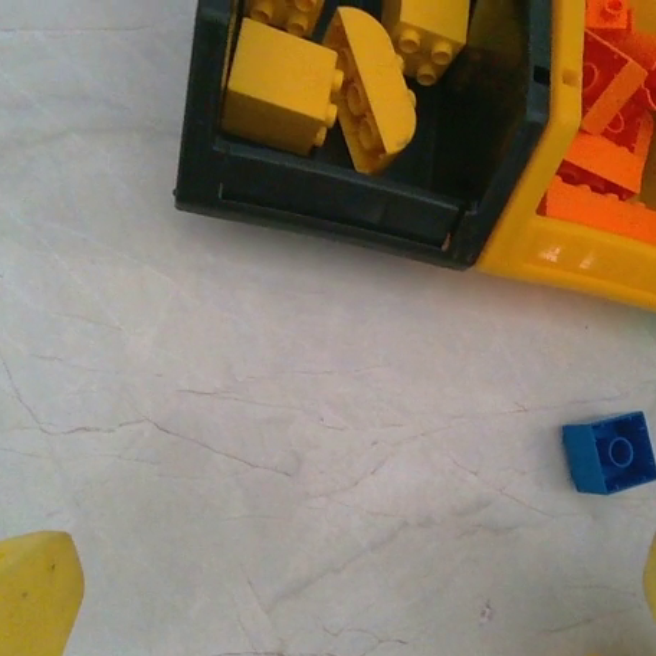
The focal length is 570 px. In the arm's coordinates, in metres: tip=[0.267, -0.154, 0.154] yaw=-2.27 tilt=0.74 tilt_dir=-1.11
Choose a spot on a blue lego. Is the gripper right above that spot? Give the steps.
Blue lego: pixel (610, 452)
Spot straight below the gripper: (239, 508)
Error right in the image: about 0.158 m
Error up in the image: about 0.020 m
Image right, in the arm's axes = (cos(yaw), sin(yaw)) = (cos(-2.27), sin(-2.27)) = (-0.644, -0.765)
Image up, in the arm's axes = (-sin(yaw), cos(yaw)) = (0.765, -0.644)
Move = error right * image right + error up * image up = 0.158 * (-0.644, -0.765) + 0.020 * (0.765, -0.644) = (-0.086, -0.134) m
Target = tip + move = (0.267, -0.154) + (-0.086, -0.134) = (0.181, -0.288) m
Length of the move = sqrt((-0.086)^2 + (-0.134)^2) = 0.159 m
Lined up (within 0.02 m)? 0.159 >= 0.02, so no
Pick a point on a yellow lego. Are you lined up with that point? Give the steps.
Yellow lego: pixel (427, 29)
Spot straight below the gripper: (239, 508)
Error right in the image: about 0.066 m
Error up in the image: about 0.199 m
Image right, in the arm's axes = (cos(yaw), sin(yaw)) = (cos(-2.27), sin(-2.27)) = (-0.644, -0.765)
Image up, in the arm's axes = (-sin(yaw), cos(yaw)) = (0.765, -0.644)
Move = error right * image right + error up * image up = 0.066 * (-0.644, -0.765) + 0.199 * (0.765, -0.644) = (0.110, -0.179) m
Target = tip + move = (0.267, -0.154) + (0.110, -0.179) = (0.377, -0.333) m
Length of the move = sqrt(0.110^2 + (-0.179)^2) = 0.210 m
Lined up (within 0.02 m)? 0.210 >= 0.02, so no
